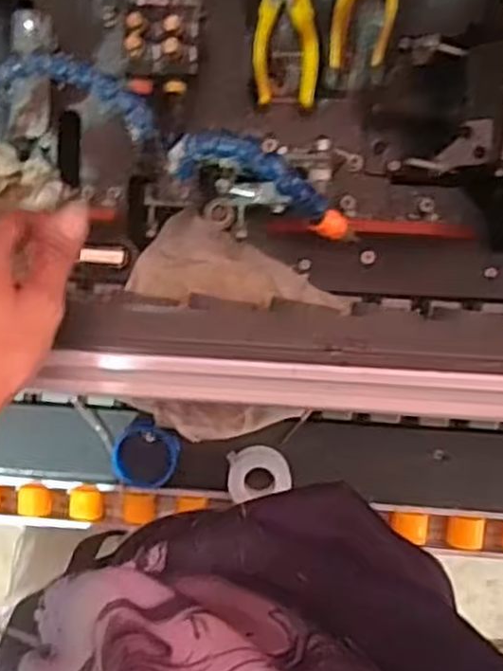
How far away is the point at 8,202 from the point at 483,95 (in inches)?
14.41

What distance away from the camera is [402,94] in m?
0.586

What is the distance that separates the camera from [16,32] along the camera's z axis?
0.529m

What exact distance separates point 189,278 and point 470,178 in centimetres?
22.4

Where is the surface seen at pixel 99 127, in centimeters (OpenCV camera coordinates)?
(-12.1, -16.4, 58.6)

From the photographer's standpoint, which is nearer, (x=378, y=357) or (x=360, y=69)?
(x=378, y=357)

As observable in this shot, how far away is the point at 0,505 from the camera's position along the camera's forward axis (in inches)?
24.17

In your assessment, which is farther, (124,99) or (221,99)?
(221,99)

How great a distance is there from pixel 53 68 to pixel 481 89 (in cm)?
31.4

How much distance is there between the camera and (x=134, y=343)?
1.524 ft

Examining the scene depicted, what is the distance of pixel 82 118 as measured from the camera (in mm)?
583

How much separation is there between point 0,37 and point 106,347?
0.260m

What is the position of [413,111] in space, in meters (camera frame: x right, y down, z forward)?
(0.122, -0.171, 0.592)

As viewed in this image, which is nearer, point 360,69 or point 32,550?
point 360,69

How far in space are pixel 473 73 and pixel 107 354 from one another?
345mm

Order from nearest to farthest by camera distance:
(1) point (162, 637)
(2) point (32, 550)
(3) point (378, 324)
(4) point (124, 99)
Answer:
(1) point (162, 637), (4) point (124, 99), (3) point (378, 324), (2) point (32, 550)

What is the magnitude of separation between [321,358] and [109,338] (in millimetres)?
135

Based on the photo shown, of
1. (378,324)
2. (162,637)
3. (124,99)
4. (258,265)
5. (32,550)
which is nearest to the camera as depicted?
(162,637)

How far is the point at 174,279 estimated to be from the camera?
0.577 meters

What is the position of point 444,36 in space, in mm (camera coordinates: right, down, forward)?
(143, -223, 584)

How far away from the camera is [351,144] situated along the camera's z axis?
1.926 feet

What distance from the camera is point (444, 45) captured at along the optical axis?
0.583 metres

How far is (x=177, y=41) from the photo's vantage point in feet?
1.605
